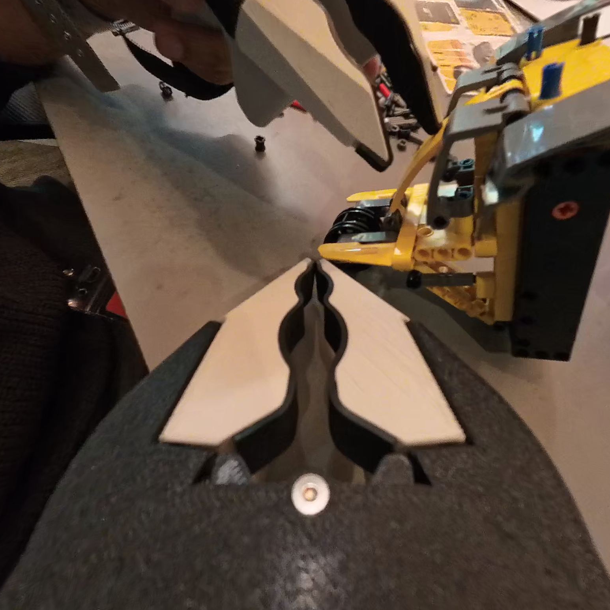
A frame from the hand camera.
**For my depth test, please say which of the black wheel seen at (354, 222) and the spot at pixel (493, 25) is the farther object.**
spot at pixel (493, 25)

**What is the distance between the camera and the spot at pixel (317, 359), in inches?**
6.6

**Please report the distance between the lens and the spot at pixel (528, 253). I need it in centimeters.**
10.9

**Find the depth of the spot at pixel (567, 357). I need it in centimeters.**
14.1

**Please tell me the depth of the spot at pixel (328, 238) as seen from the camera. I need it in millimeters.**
170

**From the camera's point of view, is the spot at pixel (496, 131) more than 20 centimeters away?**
no

